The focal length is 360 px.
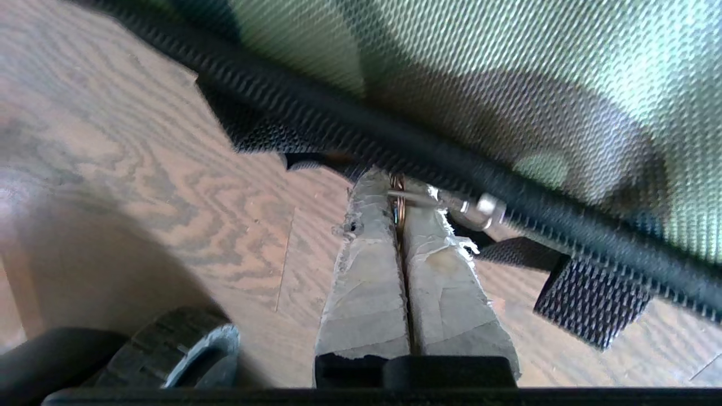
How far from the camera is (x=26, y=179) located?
1.419ft

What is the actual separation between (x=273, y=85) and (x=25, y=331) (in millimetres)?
816

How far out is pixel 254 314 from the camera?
0.381 metres

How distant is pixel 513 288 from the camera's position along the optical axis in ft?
0.850

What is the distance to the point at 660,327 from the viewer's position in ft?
0.764

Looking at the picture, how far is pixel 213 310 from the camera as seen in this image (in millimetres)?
404

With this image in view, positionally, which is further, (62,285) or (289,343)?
(62,285)

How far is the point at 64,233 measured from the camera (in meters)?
0.452

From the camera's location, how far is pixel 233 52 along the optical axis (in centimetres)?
8.1

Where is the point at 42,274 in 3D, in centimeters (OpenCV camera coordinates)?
(-46.1, 9.7, 51.8)

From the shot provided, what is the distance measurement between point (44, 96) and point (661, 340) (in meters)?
0.566

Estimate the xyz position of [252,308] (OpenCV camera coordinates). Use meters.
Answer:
(-0.114, 0.106, 0.377)

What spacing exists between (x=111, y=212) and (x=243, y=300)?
17.9 cm

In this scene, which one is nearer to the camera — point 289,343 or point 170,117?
point 170,117

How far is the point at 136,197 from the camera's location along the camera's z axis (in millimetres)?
372

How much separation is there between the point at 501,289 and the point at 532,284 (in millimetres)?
22

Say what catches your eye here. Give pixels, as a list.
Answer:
- thin metal zipper ring (397, 194)

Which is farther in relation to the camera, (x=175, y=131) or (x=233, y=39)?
(x=175, y=131)
